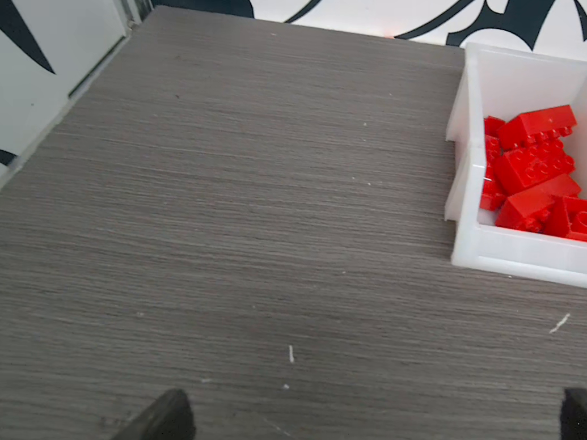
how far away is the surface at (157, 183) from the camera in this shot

approximately 13.5 inches

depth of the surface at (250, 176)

approximately 13.4 inches

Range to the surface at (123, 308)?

approximately 11.1 inches

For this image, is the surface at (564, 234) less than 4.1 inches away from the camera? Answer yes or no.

no

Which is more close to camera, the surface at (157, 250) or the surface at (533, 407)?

the surface at (533, 407)

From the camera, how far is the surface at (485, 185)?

approximately 11.3 inches

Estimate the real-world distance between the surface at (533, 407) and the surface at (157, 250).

approximately 10.8 inches

